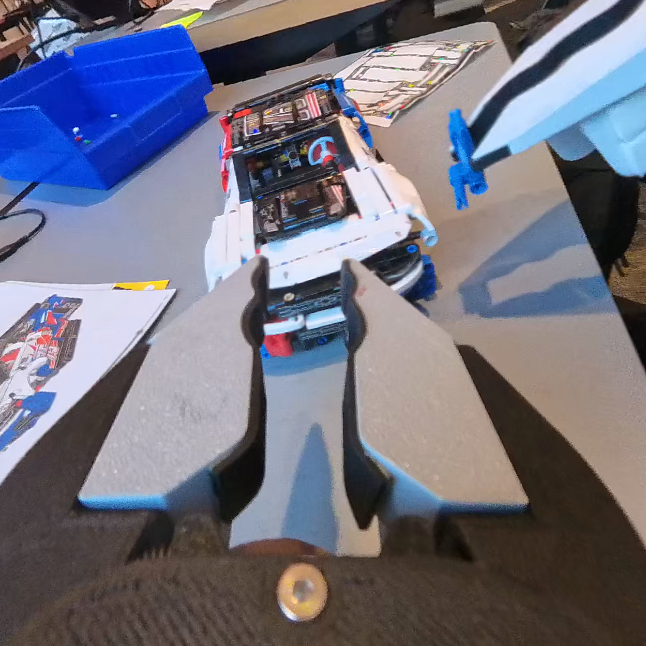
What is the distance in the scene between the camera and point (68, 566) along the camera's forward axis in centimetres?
5.6

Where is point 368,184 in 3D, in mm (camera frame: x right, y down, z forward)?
(26, -81, 238)

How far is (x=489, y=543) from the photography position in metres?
0.061

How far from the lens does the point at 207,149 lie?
462 mm

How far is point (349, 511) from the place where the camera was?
17.3 centimetres

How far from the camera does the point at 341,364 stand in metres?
0.220

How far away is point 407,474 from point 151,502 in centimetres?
4.0

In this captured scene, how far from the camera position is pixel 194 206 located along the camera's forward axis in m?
0.379

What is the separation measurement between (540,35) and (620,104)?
0.064 m

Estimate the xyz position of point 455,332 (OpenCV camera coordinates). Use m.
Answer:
(0.068, 0.004, 0.217)

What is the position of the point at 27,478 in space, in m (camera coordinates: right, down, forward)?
(-0.047, 0.024, 0.066)

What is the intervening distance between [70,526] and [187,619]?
0.024m

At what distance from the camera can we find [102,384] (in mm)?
82

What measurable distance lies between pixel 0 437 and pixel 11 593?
0.228 m

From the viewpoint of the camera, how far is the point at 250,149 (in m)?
0.268

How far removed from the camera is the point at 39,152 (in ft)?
1.481
